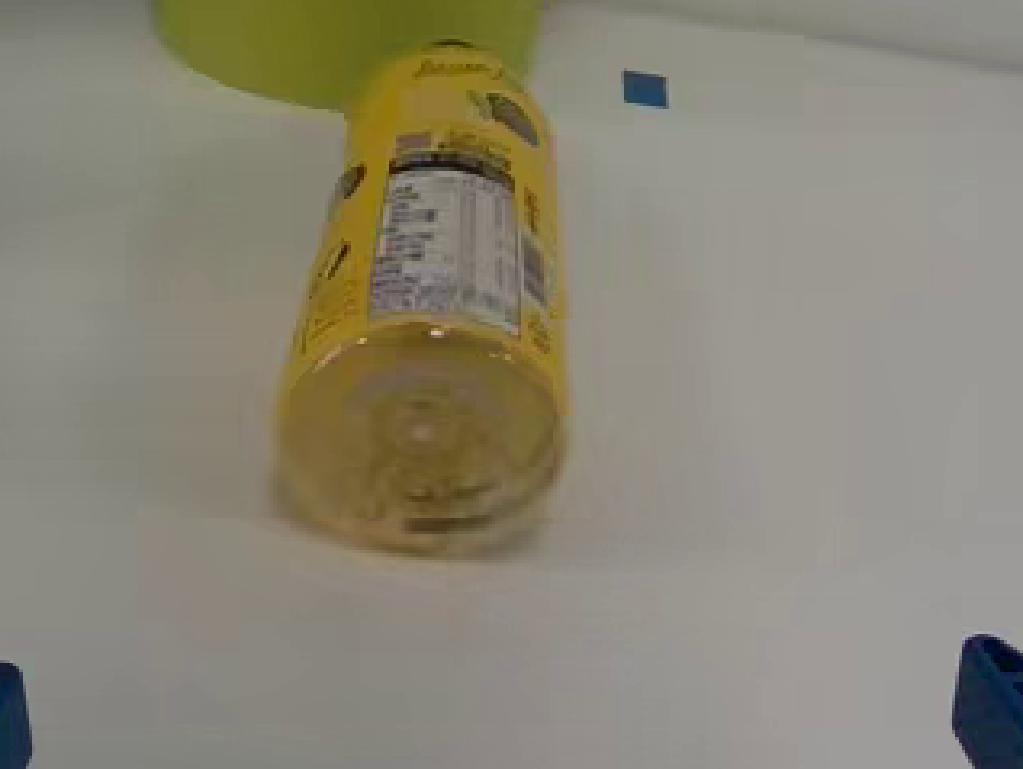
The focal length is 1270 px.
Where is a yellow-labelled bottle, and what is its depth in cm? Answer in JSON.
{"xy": [426, 365], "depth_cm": 25.7}
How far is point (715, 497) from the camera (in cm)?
32.3
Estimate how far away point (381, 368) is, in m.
0.258
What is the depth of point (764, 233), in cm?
45.1
